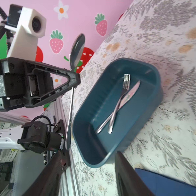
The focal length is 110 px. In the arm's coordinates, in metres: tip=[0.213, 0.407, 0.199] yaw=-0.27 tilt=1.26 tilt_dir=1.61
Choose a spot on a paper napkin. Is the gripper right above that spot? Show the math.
Paper napkin: at (171, 183)
Spot straight below the gripper: (156, 173)
Gap right in the picture ~ 0.017 m
Gap up in the picture ~ -0.014 m
Picture right, in the arm's axes = (cos(yaw), sin(yaw)) = (cos(-0.27), sin(-0.27)) = (0.964, -0.267)
Picture up, in the arm's axes = (-sin(yaw), cos(yaw)) = (0.267, 0.964)
Move = gap right * picture right + gap up * picture up = 0.017 * (0.964, -0.267) + (-0.014) * (0.267, 0.964) = (0.013, -0.018) m
New position = tip + move = (0.213, 0.407) + (0.013, -0.018) = (0.226, 0.389) m
Distance to move = sqrt(0.013**2 + (-0.018)**2) = 0.022 m
Lined up (within 0.02 m)? 0.022 >= 0.02, so no
